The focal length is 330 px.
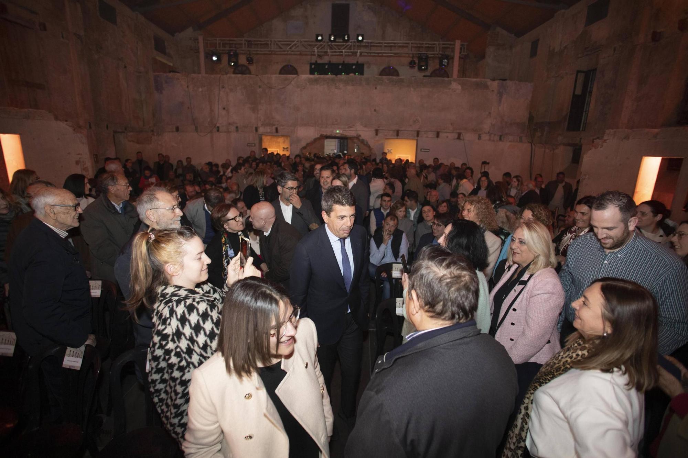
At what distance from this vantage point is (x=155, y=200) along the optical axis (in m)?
2.68

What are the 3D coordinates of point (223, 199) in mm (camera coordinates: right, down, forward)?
(-1465, -361, 4059)

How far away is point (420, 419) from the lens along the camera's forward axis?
1.05 meters

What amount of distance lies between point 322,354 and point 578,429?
1.59 metres

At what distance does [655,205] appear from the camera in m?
3.43

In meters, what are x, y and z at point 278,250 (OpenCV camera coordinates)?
(-0.60, 0.20, 3.06)

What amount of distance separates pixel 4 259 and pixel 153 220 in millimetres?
1607

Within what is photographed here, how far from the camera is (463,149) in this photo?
44.8 feet

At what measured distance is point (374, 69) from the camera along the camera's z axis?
1869 cm

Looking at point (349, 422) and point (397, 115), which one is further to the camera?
point (397, 115)

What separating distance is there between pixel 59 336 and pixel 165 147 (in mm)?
13505

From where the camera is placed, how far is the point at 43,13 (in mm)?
8031

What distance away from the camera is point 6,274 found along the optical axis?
10.3ft

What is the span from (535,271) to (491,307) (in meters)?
0.50

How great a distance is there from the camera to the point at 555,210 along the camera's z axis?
26.1 ft

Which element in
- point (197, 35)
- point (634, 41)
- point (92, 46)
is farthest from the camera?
point (197, 35)

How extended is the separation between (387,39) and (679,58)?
45.7ft

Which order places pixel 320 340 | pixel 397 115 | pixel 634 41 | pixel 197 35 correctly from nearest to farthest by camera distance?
pixel 320 340, pixel 634 41, pixel 397 115, pixel 197 35

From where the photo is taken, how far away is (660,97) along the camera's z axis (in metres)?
7.48

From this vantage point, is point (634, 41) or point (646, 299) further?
point (634, 41)

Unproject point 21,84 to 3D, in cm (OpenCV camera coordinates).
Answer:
(-749, -337, 773)

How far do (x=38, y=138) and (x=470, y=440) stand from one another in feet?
35.0

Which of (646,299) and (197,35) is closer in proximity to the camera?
(646,299)
